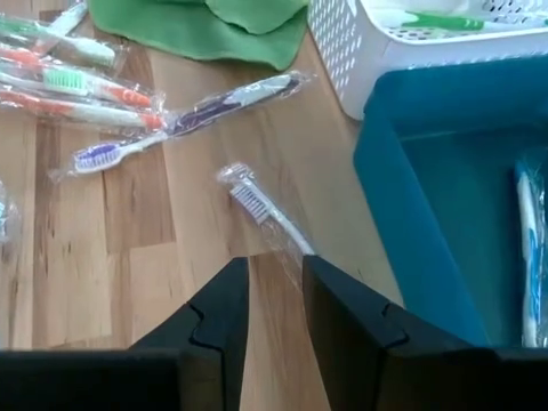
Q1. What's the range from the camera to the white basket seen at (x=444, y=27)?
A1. about 30.9 cm

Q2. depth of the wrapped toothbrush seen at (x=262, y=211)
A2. about 24.2 cm

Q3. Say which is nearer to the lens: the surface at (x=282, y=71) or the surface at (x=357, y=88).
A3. the surface at (x=357, y=88)

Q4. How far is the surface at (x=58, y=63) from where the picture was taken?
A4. about 26.8 cm

